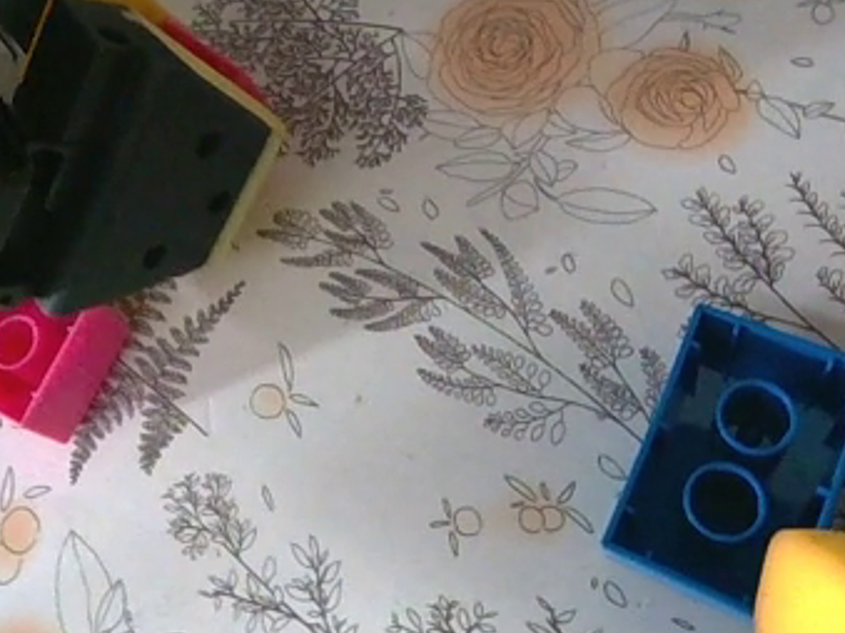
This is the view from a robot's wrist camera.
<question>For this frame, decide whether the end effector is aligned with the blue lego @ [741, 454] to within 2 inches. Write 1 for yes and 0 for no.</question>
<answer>0</answer>
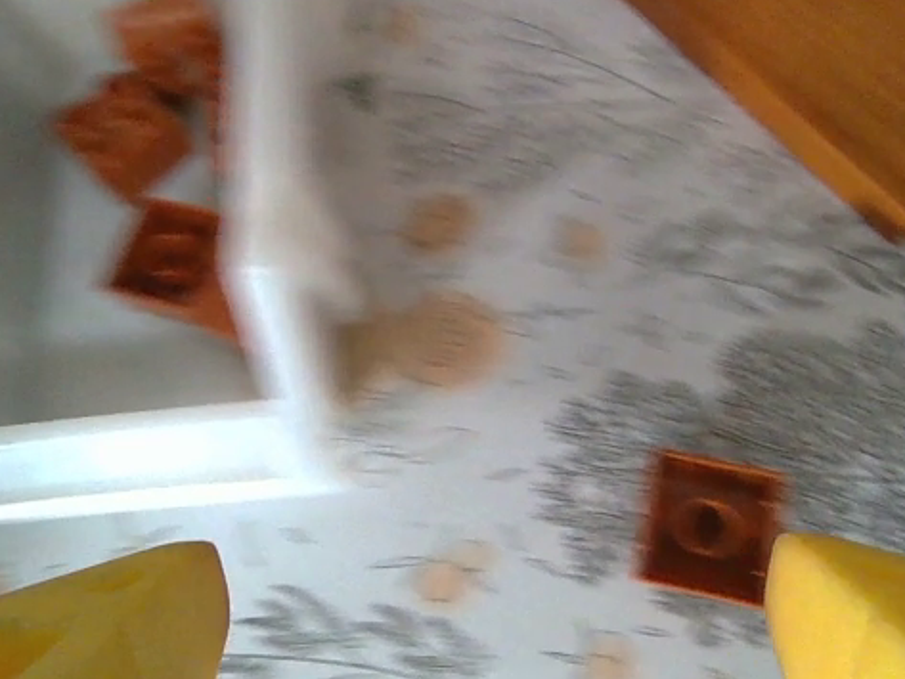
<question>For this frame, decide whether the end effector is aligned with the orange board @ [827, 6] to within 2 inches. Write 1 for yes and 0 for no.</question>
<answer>0</answer>
